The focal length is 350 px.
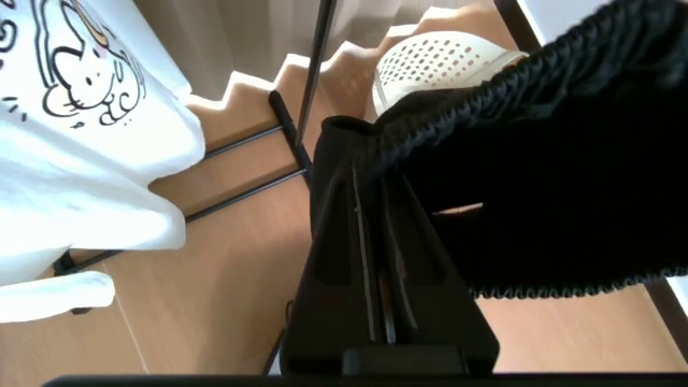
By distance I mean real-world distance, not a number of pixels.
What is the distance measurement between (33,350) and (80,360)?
131mm

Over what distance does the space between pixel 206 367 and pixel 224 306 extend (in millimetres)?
177

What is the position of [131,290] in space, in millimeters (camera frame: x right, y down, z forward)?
(-618, 290, 1039)

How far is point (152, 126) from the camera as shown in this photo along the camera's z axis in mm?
563

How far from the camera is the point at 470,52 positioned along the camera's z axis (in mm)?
1046

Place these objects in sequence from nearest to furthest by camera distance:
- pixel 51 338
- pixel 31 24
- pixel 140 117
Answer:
1. pixel 31 24
2. pixel 140 117
3. pixel 51 338

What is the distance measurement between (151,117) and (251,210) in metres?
0.580

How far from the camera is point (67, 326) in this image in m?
1.008

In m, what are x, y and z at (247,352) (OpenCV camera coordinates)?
(-0.272, 0.475, 1.046)

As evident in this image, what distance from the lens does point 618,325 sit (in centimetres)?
123.2

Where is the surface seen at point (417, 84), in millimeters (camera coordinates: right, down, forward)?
(272, -377, 1199)

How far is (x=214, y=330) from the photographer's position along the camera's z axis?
1.045 metres

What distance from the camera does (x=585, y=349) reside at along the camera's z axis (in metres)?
1.192

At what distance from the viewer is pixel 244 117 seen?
113.8 cm

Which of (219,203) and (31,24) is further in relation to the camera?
(219,203)

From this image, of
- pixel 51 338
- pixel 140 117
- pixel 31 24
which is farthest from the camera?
pixel 51 338

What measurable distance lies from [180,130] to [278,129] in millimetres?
509

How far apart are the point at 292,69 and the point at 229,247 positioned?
25.05 inches

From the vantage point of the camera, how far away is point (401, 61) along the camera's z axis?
1.065 m

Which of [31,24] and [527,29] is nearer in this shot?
[31,24]

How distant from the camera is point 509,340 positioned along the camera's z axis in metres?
1.162

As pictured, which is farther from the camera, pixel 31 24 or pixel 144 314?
pixel 144 314

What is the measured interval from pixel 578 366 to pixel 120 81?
151.9cm
